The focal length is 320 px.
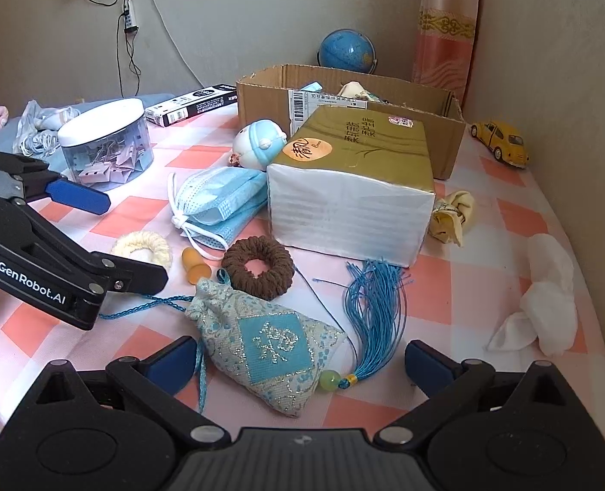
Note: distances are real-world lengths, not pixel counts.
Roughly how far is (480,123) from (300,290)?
1.294 feet

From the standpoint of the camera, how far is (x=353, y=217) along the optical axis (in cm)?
18.2

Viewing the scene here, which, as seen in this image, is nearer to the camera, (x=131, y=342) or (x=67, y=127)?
(x=131, y=342)

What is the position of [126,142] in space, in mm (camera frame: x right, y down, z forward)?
(-171, -104, 269)

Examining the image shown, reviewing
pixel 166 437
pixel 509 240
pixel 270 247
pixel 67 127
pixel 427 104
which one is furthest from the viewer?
pixel 427 104

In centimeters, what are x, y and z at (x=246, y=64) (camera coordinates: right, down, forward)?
(-24.4, -79.6, 122.8)

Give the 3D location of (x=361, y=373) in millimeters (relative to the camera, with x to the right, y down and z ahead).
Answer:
(28, 60, 139)

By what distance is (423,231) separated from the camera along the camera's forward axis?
0.174 meters

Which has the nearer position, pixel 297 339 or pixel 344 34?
pixel 297 339

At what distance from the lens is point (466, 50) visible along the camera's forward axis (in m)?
0.662

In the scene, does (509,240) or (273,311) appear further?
(509,240)

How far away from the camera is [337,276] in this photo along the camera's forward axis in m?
0.192

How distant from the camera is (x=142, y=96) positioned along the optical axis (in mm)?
825

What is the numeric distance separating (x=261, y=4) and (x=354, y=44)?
47.2 centimetres

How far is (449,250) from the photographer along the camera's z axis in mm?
212

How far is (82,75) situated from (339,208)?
2051mm

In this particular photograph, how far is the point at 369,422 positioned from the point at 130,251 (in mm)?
175

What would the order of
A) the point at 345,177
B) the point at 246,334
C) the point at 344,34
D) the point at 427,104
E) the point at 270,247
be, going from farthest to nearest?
1. the point at 344,34
2. the point at 427,104
3. the point at 270,247
4. the point at 345,177
5. the point at 246,334

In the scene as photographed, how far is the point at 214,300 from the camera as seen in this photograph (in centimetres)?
14.6

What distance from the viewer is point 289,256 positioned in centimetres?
18.4

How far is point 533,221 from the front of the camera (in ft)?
0.815

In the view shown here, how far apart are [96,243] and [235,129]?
232 mm

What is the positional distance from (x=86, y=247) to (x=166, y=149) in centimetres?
17.6
